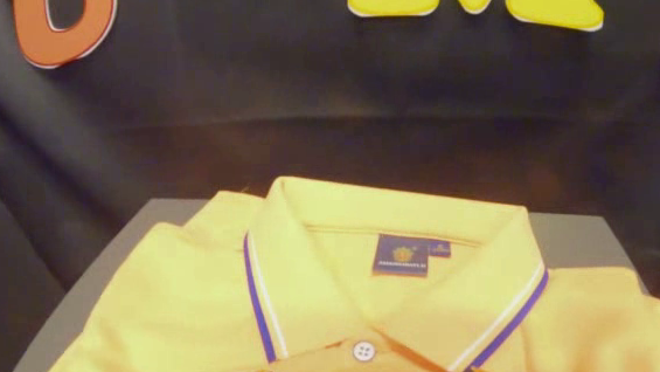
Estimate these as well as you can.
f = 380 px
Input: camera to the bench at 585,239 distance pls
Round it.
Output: Approx. 21 cm
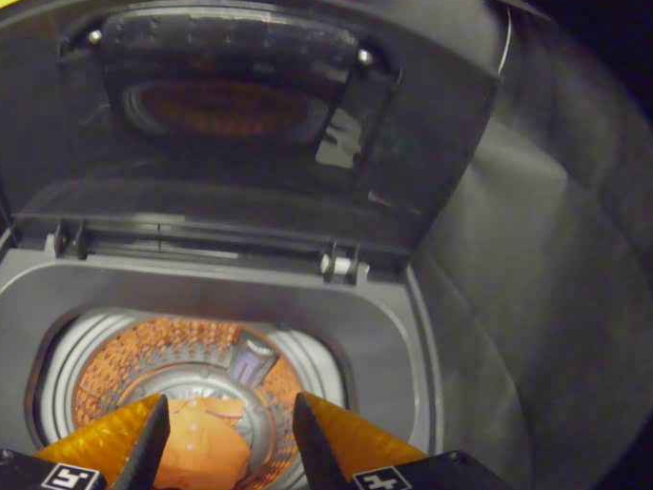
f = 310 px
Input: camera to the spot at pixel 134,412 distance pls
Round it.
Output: Approx. 9 cm
